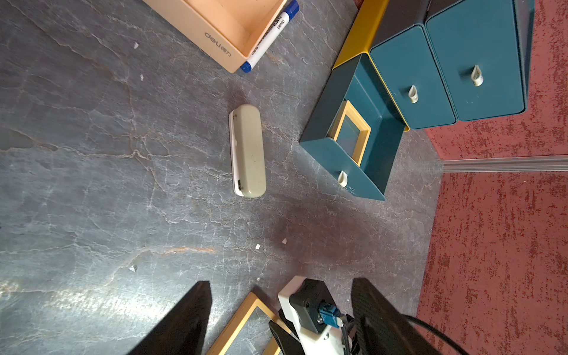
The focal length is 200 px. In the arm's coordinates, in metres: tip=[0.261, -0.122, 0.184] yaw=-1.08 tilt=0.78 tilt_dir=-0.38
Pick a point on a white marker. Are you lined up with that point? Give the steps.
White marker: pixel (288, 15)
Where the gripper would land, going straight down: (192, 222)
Gap right in the picture ≈ 0.133 m
Gap up in the picture ≈ 0.278 m
Picture right, in the arm's axes = (cos(yaw), sin(yaw)) = (cos(-1.08), sin(-1.08)) = (0.471, -0.882)
Picture up, in the arm's axes = (-sin(yaw), cos(yaw)) = (0.882, 0.471)
Move = gap right × picture right + gap up × picture up = 0.133 × (0.471, -0.882) + 0.278 × (0.882, 0.471) = (0.308, 0.014) m
Target = tip + move = (0.261, -0.122) + (0.308, 0.014) = (0.569, -0.108) m
Distance to move = √(0.308² + 0.014²) = 0.308 m
Lined up (within 0.02 m)? 0.308 ≥ 0.02, so no
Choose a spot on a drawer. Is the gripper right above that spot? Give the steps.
Drawer: pixel (403, 58)
Where the gripper would land, going straight down: (192, 222)
Gap right in the picture ≈ 0.265 m
Gap up in the picture ≈ 0.213 m
Picture right, in the arm's axes = (cos(yaw), sin(yaw)) = (cos(-1.08), sin(-1.08)) = (0.471, -0.882)
Picture up, in the arm's axes = (-sin(yaw), cos(yaw)) = (0.882, 0.471)
Move = gap right × picture right + gap up × picture up = 0.265 × (0.471, -0.882) + 0.213 × (0.882, 0.471) = (0.313, -0.133) m
Target = tip + move = (0.261, -0.122) + (0.313, -0.133) = (0.574, -0.255) m
Distance to move = √(0.313² + (-0.133)²) = 0.340 m
Lined up (within 0.02 m)? 0.340 ≥ 0.02, so no
